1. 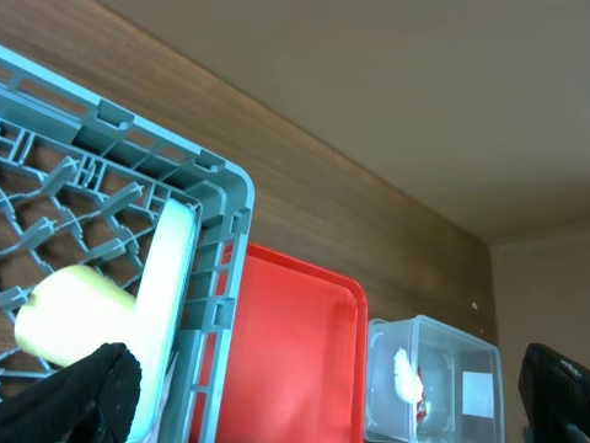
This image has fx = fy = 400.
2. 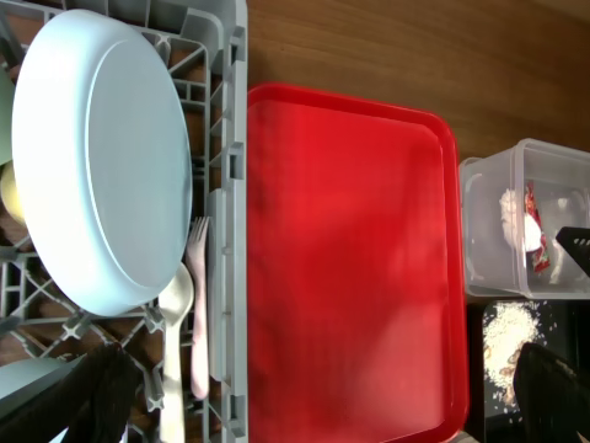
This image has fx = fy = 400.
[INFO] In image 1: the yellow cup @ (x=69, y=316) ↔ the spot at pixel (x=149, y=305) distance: 11cm
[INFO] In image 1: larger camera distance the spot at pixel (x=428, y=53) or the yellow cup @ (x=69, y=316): The spot at pixel (x=428, y=53)
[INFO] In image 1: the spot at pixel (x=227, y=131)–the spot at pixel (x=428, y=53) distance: 27cm
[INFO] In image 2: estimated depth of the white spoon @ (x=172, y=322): 34cm
